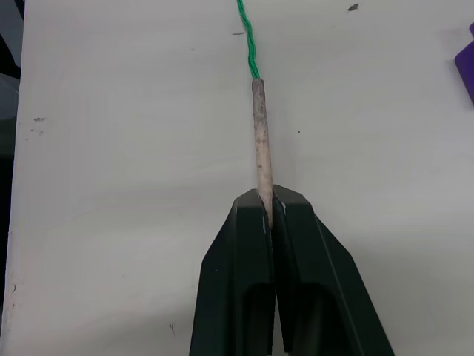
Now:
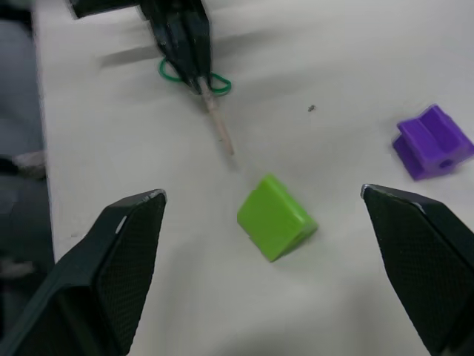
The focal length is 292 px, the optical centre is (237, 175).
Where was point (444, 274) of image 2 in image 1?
on the gripper
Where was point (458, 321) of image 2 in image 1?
on the gripper
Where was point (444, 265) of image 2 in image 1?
on the gripper
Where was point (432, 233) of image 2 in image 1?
on the gripper
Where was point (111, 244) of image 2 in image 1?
on the gripper
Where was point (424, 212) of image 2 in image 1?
on the gripper
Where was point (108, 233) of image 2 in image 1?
on the gripper
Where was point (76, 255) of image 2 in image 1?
on the gripper
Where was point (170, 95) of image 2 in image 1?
out of view
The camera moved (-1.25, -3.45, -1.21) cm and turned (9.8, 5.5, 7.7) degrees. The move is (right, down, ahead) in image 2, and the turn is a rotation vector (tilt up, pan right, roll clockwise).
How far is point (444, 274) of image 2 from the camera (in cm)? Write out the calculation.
In image 1: it moves with the camera, so can't triangulate
Depth by eye ≈ 6.3 cm
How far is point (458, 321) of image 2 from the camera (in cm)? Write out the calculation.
In image 1: it moves with the camera, so can't triangulate
Depth by eye ≈ 6.2 cm
